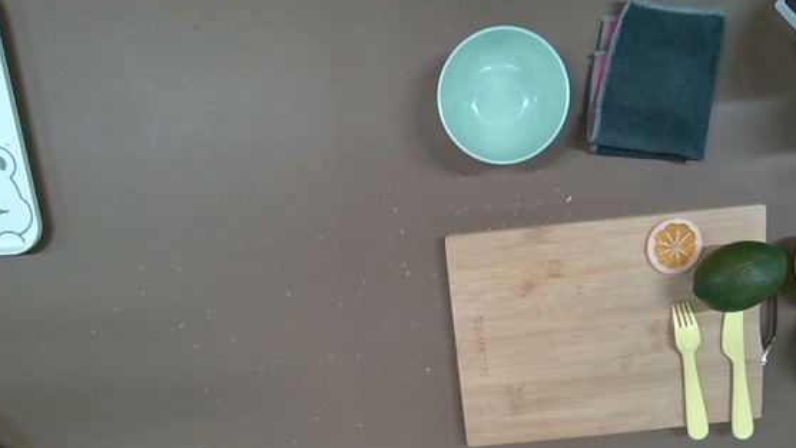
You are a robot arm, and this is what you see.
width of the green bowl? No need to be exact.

12 centimetres

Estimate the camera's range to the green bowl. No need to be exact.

53 centimetres

